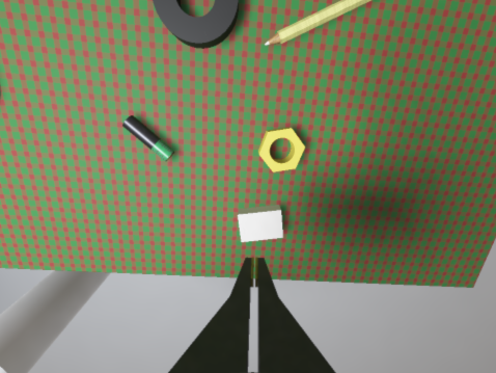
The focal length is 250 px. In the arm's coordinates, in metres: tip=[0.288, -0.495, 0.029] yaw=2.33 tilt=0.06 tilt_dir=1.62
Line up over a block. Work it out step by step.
Block: pixel (260, 222)
Where the gripper would land: (251, 216)
Offset right in the picture ≈ 0.010 m
Offset up in the picture ≈ -0.008 m
Picture right, in the arm's axes = (cos(yaw), sin(yaw)) = (cos(2.33), sin(2.33)) = (-0.688, 0.725)
Picture up, in the arm's axes = (-sin(yaw), cos(yaw)) = (-0.725, -0.688)
Move = offset right × picture right + offset up × picture up = 0.010 × (-0.688, 0.725) + (-0.008) × (-0.725, -0.688) = (-0.001, 0.013) m
New position = tip + move = (0.288, -0.495) + (-0.001, 0.013) = (0.287, -0.482) m
Distance to move = √((-0.001)² + 0.013²) = 0.013 m
Already lined up (within 0.02 m)? 0.013 < 0.02, so yes
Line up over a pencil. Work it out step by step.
Pencil: pixel (346, 5)
Where the gripper would land: (251, 216)
Offset right in the picture ≈ 0.077 m
Offset up in the picture ≈ 0.189 m
Picture right, in the arm's axes = (cos(yaw), sin(yaw)) = (cos(2.33), sin(2.33)) = (-0.688, 0.725)
Picture up, in the arm's axes = (-sin(yaw), cos(yaw)) = (-0.725, -0.688)
Move = offset right × picture right + offset up × picture up = 0.077 × (-0.688, 0.725) + 0.189 × (-0.725, -0.688) = (-0.190, -0.074) m
New position = tip + move = (0.288, -0.495) + (-0.190, -0.074) = (0.098, -0.569) m
Distance to move = √((-0.190)² + (-0.074)²) = 0.204 m
Already lined up (within 0.02 m)? 0.204 ≥ 0.02, so no
